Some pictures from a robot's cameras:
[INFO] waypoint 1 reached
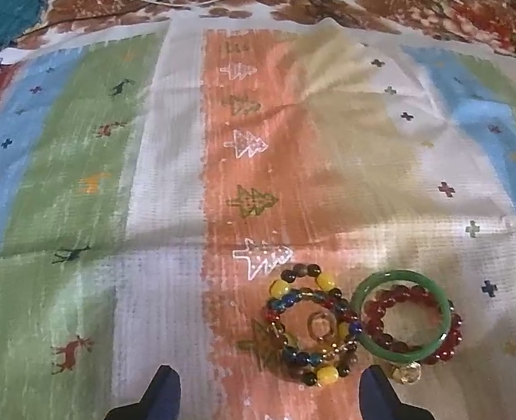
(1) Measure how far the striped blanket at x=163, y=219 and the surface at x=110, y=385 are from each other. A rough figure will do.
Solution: 139 millimetres
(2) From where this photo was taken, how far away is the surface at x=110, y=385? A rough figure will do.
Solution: 211 millimetres
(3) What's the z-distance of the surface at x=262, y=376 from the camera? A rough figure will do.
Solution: 226 millimetres
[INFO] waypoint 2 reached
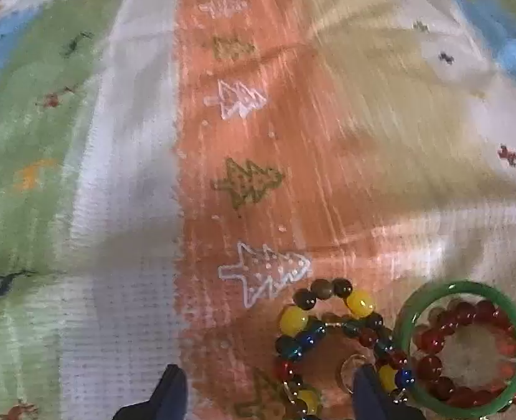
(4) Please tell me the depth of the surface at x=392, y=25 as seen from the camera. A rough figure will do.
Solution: 323 millimetres
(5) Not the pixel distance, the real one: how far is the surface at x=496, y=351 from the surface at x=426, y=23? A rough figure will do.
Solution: 315 millimetres
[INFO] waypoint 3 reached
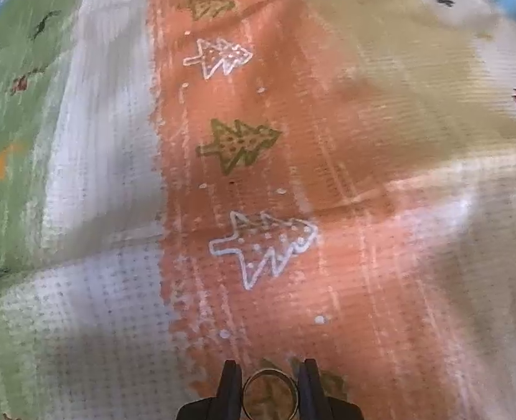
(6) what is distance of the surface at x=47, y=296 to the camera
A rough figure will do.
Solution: 145 millimetres
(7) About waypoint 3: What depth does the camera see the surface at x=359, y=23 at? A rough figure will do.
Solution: 238 millimetres
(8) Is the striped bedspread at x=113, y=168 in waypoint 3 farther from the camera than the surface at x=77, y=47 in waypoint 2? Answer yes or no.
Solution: No
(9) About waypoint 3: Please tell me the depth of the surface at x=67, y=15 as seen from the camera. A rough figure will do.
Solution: 271 millimetres
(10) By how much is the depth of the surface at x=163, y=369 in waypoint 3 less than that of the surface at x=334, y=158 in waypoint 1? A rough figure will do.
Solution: 222 millimetres
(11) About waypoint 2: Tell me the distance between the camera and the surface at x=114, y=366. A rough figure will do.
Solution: 160 millimetres
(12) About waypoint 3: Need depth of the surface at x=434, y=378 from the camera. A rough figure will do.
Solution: 135 millimetres
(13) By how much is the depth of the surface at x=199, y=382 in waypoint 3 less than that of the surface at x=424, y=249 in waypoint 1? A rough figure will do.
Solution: 158 millimetres
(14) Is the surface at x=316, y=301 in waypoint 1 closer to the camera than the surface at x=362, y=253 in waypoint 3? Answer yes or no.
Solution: No
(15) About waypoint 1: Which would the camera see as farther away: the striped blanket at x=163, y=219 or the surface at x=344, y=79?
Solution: The surface at x=344, y=79
